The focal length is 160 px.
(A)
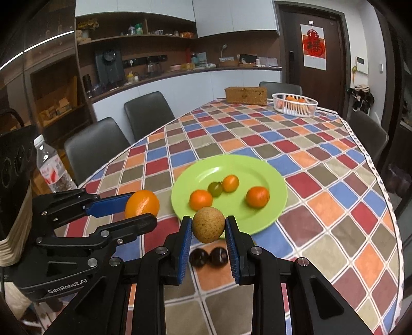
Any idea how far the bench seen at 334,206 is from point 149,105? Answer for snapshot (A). Approx. 121.6 centimeters
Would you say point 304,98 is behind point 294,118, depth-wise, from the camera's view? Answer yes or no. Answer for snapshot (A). Yes
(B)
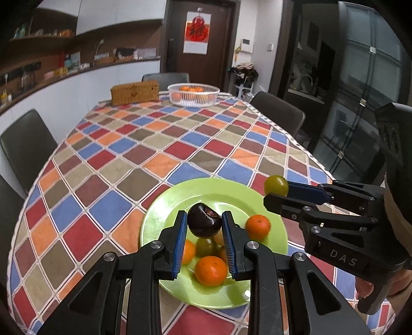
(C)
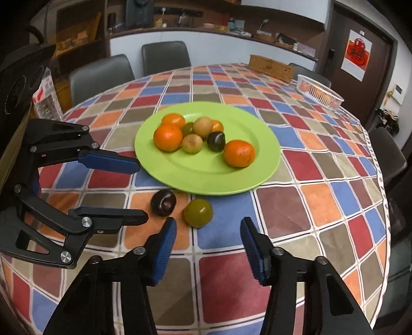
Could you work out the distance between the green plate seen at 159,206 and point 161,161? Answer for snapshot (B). Approx. 14.3 centimeters
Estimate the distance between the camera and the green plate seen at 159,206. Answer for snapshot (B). Approx. 23.8 centimeters
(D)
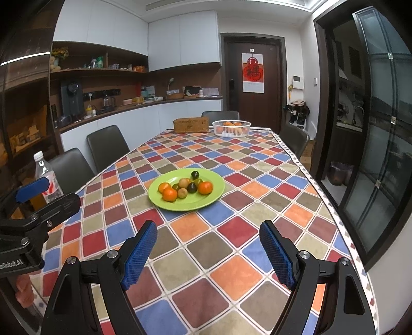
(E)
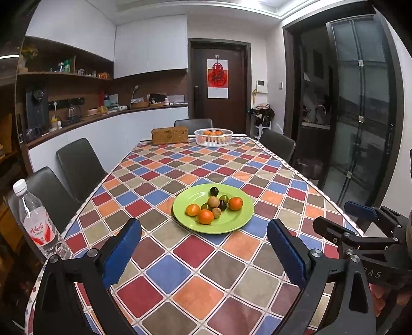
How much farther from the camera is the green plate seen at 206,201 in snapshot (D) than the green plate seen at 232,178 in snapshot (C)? 20.3 centimeters
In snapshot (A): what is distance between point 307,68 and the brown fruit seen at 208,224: Approx. 242.8 centimeters
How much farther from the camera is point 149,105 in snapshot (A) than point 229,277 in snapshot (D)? 81.6 centimeters
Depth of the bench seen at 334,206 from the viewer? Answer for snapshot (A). Approx. 23.9 centimeters
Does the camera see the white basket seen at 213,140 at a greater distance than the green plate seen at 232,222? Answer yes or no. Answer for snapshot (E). Yes
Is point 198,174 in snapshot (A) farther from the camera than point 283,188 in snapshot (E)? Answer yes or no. No
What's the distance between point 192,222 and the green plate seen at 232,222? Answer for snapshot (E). Approx. 9.6 centimeters
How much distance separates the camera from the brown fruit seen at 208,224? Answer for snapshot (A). Approx. 11.0 centimeters
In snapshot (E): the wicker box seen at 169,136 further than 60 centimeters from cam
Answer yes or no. Yes
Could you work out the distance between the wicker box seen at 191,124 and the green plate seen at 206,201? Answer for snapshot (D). Approx. 83.8 centimeters
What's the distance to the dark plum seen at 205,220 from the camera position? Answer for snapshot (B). Approx. 11.9 centimeters
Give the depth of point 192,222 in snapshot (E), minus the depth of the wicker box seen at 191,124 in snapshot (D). -72.3 centimeters
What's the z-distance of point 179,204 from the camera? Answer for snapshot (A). Approx. 27.8 centimeters
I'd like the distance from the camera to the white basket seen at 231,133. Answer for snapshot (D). Approx. 94.3 centimeters
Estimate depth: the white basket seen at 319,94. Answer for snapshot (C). Approx. 51.2 centimeters
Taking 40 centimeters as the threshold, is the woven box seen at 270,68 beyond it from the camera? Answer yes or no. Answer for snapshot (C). Yes
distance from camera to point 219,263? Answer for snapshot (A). Approx. 18.7 centimeters
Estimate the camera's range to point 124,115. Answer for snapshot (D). Approx. 135.0 centimeters
